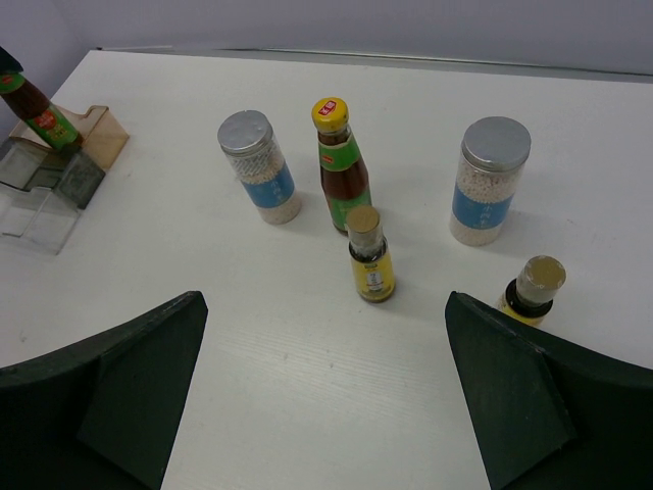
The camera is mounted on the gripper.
Input: Where along the depth axis is the red-green label at (36, 114), counting from the camera?
Output: around 56.8 cm
Input: Based on this photo, what's the distance between the tray at (51, 189) and the red-green label at (36, 114)?
Output: around 11.0 cm
Input: How far does the camera sit from the tray at (51, 189)?
Output: around 56.4 cm
Input: So which is further, the tiny yellow bottle at (369, 255) or point (546, 308)?
Output: the tiny yellow bottle at (369, 255)
Input: How far back from the lens is point (293, 198)?
Output: around 51.6 cm
Input: How far is point (350, 222) from me, looking through this camera?
Output: around 34.0 cm
Input: From where this photo was taken, how far away is point (136, 321)?
Output: around 11.1 cm
Input: Guess how far point (568, 472) is from the lens.
Output: around 7.3 cm
